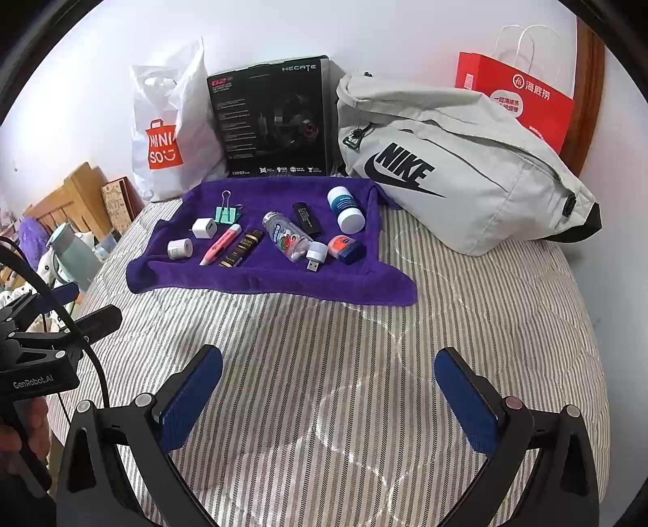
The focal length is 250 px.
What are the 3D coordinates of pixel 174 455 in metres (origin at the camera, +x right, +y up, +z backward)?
(-0.156, -0.181, -0.165)

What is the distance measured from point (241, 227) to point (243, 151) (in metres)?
0.178

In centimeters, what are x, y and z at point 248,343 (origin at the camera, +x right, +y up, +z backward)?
(-8.6, -7.2, -25.0)

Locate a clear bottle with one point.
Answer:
[287, 239]

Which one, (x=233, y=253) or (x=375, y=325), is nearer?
(x=375, y=325)

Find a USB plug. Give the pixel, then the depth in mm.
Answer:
[316, 255], 291 mm

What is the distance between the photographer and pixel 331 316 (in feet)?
0.871

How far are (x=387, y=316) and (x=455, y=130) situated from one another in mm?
249

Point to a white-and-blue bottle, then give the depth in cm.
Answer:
[346, 208], 32.2 cm

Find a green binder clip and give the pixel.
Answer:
(227, 214)

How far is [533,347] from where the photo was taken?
0.218 m

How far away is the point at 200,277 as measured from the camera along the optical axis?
0.916ft

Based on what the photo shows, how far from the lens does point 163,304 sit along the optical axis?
0.285 metres

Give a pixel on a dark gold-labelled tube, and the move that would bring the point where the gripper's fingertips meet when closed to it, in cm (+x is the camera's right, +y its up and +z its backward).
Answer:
[242, 248], offset (-11.6, 7.3, -18.9)

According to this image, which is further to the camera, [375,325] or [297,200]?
[297,200]

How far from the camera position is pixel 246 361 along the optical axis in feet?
0.776

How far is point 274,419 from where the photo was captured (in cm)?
19.8

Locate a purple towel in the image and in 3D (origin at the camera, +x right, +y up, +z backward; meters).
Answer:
(259, 279), at (-0.076, -0.004, -0.266)

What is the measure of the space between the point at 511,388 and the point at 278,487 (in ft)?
0.825

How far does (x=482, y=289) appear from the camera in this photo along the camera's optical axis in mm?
276

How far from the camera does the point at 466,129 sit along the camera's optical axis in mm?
236

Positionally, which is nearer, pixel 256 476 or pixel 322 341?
pixel 256 476

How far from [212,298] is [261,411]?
0.154m
